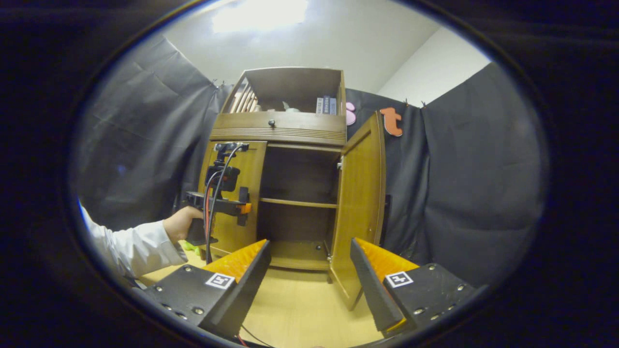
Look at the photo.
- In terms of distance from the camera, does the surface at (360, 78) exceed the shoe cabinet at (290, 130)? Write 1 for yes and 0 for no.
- 1
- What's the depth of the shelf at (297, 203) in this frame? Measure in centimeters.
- 56.5 centimeters
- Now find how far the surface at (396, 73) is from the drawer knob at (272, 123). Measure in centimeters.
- 238.9 centimeters
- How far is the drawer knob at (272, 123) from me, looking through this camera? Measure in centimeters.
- 56.6 centimeters
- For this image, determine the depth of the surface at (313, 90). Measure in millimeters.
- 920 millimeters
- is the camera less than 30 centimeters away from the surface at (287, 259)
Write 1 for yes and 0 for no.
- 0
